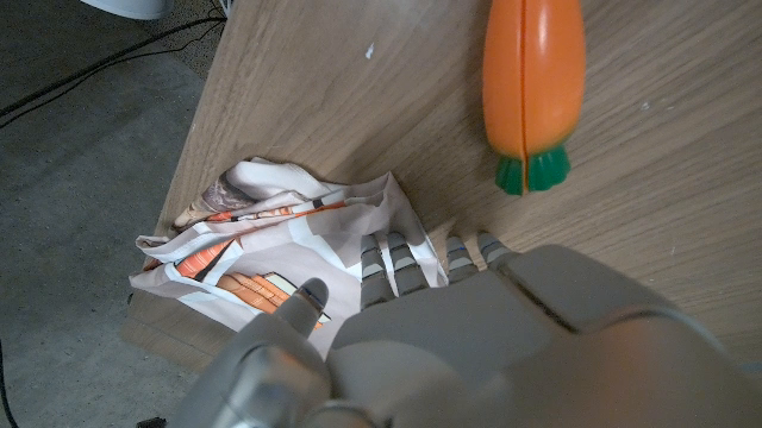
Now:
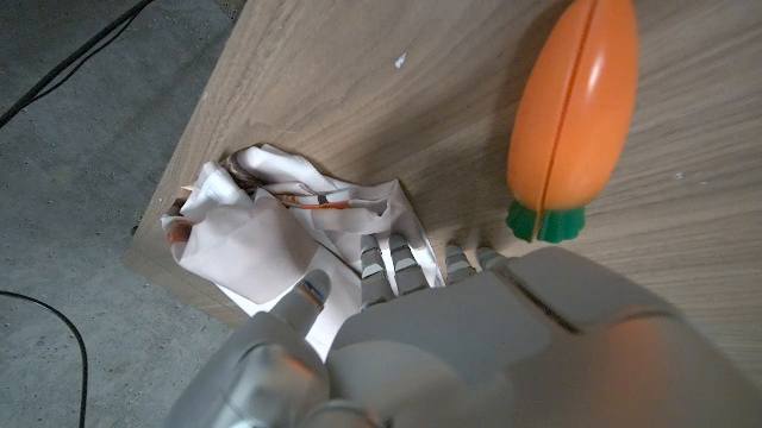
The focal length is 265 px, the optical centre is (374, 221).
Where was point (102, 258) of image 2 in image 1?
[99, 335]
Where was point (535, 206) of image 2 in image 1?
[518, 153]
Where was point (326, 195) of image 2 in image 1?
[321, 198]
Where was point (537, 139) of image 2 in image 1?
[505, 83]
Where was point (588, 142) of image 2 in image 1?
[551, 71]
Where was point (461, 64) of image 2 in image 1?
[425, 43]
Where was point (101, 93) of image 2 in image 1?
[95, 172]
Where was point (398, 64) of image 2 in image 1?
[368, 55]
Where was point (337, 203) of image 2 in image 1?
[333, 204]
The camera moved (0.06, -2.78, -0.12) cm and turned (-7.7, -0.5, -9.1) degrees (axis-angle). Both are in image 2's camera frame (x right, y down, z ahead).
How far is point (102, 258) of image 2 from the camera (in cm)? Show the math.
In image 1: (99, 335)
Lens distortion: small, but non-square pixels can throw off triangulation
Estimated depth ≈ 68.5 cm
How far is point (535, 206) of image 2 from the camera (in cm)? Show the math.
In image 1: (518, 153)
Lens distortion: small
Without the rotation = (518, 153) rotated by (7.7, 0.5, 9.1) degrees = (539, 139)
Shift in y = 139 - 206 = -67 px
Pixels from centre = 139 - 221 = -82 px
Depth = (focal length · move down - pixels from centre · move ahead) / shift = (265 · (-2.78) - (-82) · (-0.12)) / (-67) = (-736.7 - 9.84) / (-67) = -746.54 / (-67) = 11.1 cm
